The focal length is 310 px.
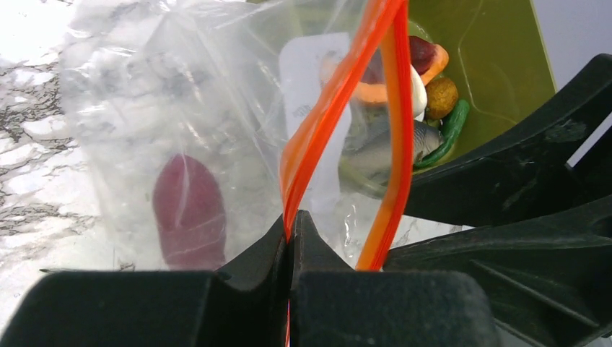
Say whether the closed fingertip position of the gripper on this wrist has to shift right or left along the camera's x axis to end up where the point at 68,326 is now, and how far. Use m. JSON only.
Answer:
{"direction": "left", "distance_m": 0.017}

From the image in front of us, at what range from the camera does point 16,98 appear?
0.894 feet

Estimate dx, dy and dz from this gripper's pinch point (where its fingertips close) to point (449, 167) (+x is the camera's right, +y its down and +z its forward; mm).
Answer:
(80, -24, 14)

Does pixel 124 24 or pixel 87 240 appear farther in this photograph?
pixel 124 24

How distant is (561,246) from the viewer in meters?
0.107

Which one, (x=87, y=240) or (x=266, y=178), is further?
(x=266, y=178)

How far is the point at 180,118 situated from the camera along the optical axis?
0.336 metres

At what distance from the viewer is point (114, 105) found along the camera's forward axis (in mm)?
308

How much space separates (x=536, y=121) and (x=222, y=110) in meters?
0.295

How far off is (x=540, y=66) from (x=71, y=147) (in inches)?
21.63

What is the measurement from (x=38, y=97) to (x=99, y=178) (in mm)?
88

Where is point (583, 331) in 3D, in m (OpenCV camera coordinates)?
(0.104, 0.058, 0.118)

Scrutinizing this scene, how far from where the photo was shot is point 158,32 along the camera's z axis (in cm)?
33.9

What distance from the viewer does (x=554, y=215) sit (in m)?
0.114

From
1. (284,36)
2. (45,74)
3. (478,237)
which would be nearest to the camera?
(478,237)

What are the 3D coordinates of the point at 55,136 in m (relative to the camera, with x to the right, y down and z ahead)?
(-0.231, -0.037, 0.281)

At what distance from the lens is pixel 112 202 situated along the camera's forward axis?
29.4cm

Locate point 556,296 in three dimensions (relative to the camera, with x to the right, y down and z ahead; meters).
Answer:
(0.097, 0.046, 0.120)

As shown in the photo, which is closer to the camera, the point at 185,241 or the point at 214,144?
the point at 185,241

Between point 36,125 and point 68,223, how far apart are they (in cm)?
9.2

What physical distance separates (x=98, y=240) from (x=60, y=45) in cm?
18.8

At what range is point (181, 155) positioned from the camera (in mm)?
332

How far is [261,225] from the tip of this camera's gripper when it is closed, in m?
0.217

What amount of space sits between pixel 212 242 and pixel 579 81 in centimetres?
31.9

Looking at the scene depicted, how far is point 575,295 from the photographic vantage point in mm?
119

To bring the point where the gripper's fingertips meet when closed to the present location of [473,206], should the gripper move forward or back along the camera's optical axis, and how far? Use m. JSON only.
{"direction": "forward", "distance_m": 0.023}

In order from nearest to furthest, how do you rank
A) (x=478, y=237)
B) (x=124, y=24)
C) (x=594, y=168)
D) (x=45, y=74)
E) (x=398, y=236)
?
(x=478, y=237) < (x=594, y=168) < (x=45, y=74) < (x=124, y=24) < (x=398, y=236)
